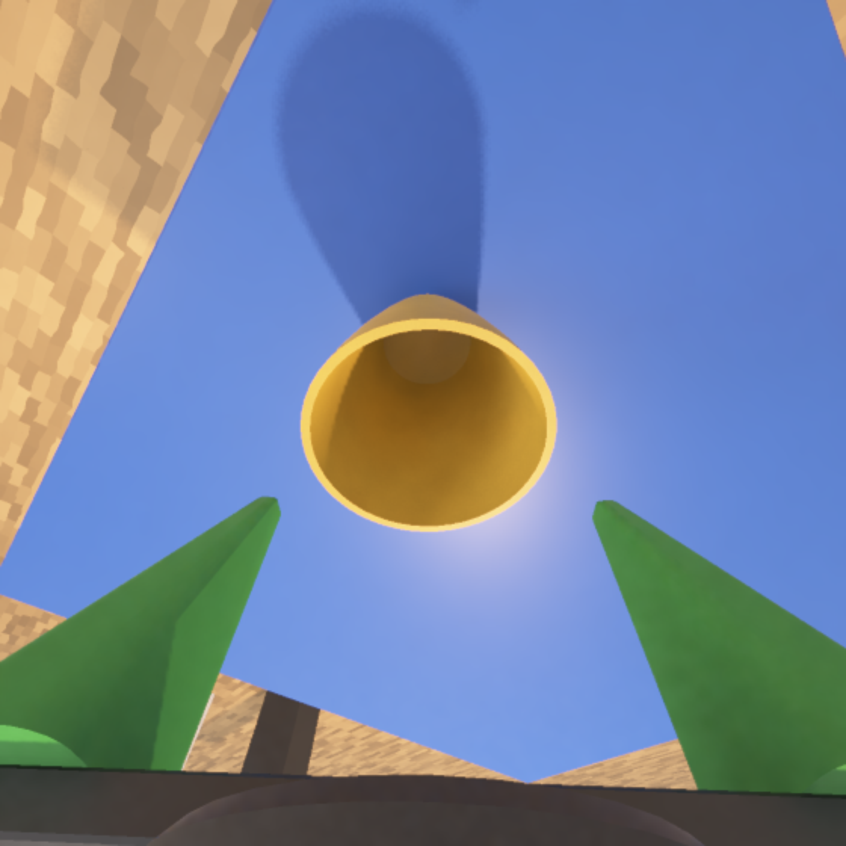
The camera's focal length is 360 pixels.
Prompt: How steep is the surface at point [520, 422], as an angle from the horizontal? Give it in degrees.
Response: 83

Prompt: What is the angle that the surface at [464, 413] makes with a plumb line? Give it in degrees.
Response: 10

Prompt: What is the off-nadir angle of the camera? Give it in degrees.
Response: 32

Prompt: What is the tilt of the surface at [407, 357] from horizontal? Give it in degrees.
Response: 0

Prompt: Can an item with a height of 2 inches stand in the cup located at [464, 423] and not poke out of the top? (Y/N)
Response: Y.

